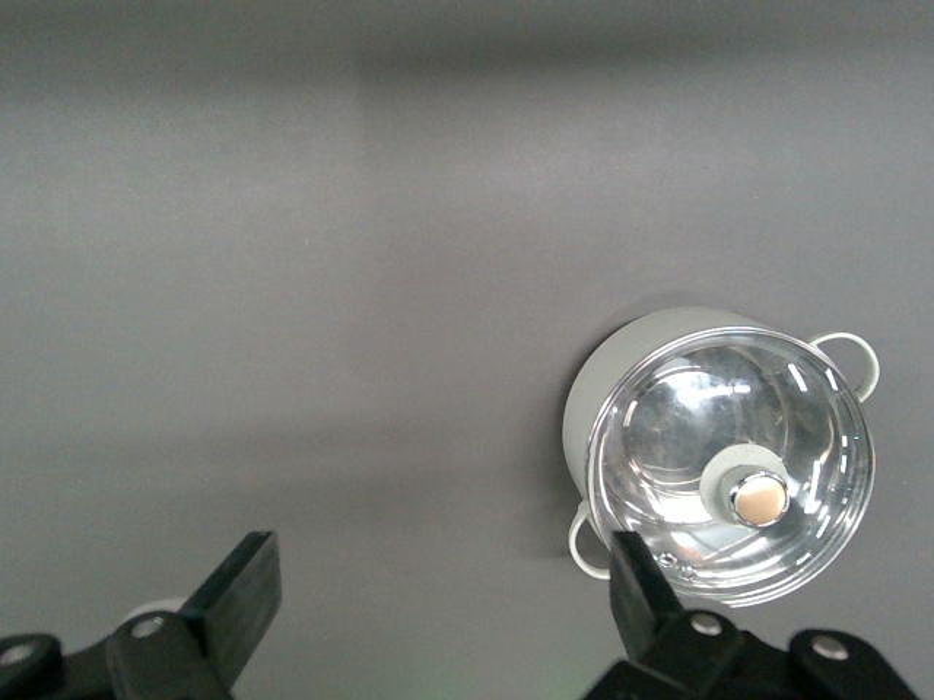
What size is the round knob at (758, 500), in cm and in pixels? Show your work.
Real span ≈ 4.4 cm
Endpoints: (733, 513), (785, 487)
Apparent span = sqrt((785 - 733)^2 + (513 - 487)^2) = 58 px
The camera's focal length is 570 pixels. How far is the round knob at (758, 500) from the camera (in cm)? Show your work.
Distance from the camera = focal length * real span / apparent span = 570 * 4.4 / 58 = 43.2 cm
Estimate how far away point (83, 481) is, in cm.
61.4
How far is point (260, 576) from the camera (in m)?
0.141
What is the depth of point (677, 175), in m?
0.555
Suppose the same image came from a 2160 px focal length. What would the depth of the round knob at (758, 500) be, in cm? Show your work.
Distance from the camera = focal length * real span / apparent span = 2160 * 4.4 / 58 = 163.9 cm
